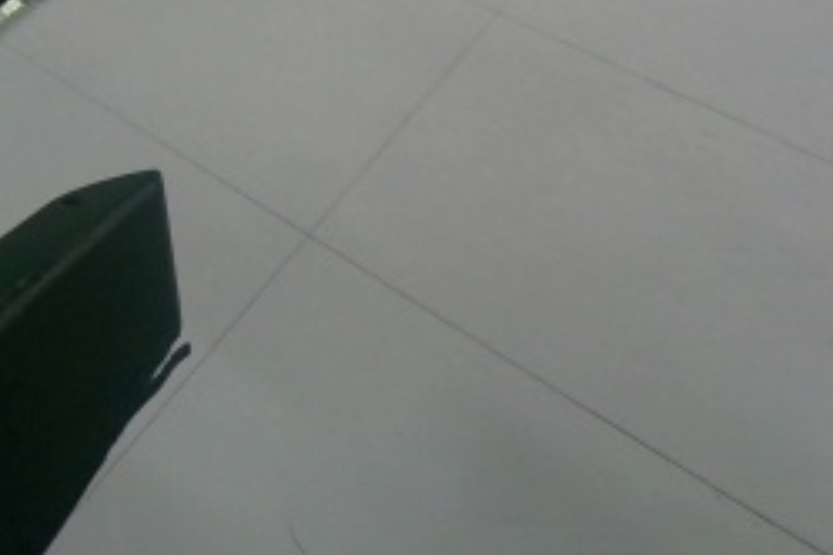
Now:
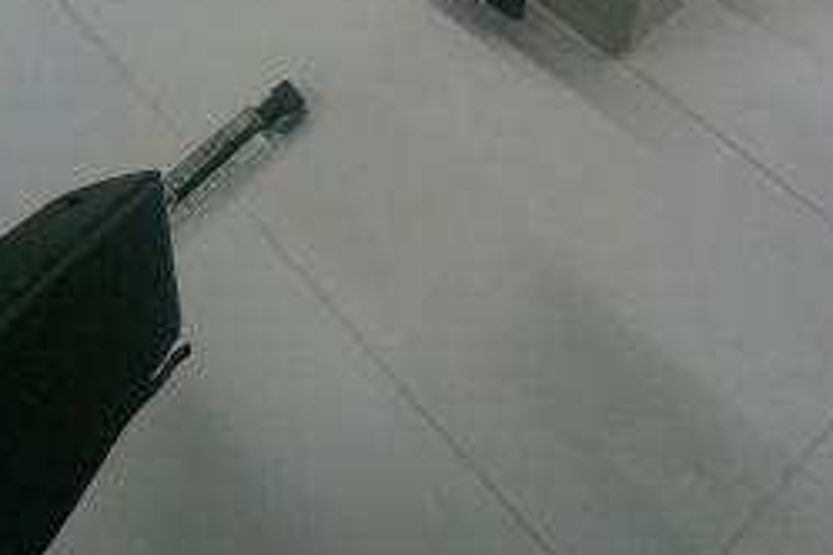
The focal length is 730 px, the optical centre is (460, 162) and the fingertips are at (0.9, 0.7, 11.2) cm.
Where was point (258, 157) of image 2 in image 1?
[16, 13]
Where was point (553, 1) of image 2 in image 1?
out of view
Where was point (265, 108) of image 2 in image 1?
out of view
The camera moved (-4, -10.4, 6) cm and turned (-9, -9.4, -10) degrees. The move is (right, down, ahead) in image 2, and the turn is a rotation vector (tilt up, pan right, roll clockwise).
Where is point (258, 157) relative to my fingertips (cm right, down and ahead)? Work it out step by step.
In image 1: (16, 13)
Lens distortion: small
Without the rotation = (16, 13) rotated by (9, 9.4, 10) degrees = (189, -158)
Parallax in y = -158 − 157 = -315 px
Pixels from centre = -158 − 162 = -320 px
Depth = (focal length × move down − pixels from centre × move ahead) / parallax = (730 × (-10.4) − (-320) × 6) / (-315) = (-7592 − (-1920)) / (-315) = -5672 / (-315) = 18.0 cm
Right of the camera = (x − centre x) × depth / focal length = (258 − 460) × 18.0 / 730 = -5.0 cm
Down from the camera = (y − centre y) × depth / focal length = (157 − 162) × 18.0 / 730 = -0.1 cm
From the fingertips = (right, down, depth) − fingertips = (-5.0, -0.1, 18.0) − (0.9, 0.7, 11.2) = (-5.9, -0.8, 6.8) cm
Between the fingers? no
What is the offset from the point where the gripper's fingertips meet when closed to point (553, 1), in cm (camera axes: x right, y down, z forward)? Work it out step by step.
In image 1: out of view, so can't triangulate
Depth ≈ 18.1 cm
Right of the camera = (x − centre x) × depth / focal length = (553 − 460) × 18.1 / 730 = 2.3 cm
Down from the camera = (y − centre y) × depth / focal length = (1 − 162) × 18.1 / 730 = -4.0 cm
From the fingertips = (right, down, depth) − fingertips = (2.3, -4.0, 18.1) − (0.9, 0.7, 11.2) = (1.4, -4.7, 6.9) cm
Between the fingers? no
